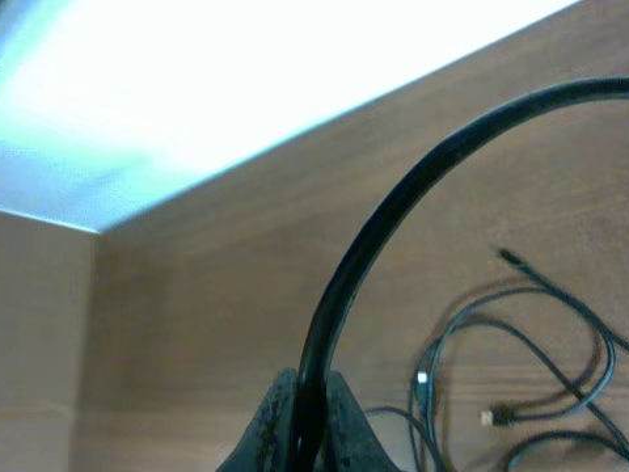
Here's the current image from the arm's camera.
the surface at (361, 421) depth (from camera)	6.9 centimetres.
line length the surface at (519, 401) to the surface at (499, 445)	4.8 centimetres.
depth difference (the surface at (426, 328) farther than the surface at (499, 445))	7.4 centimetres.
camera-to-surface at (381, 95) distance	61.8 centimetres.
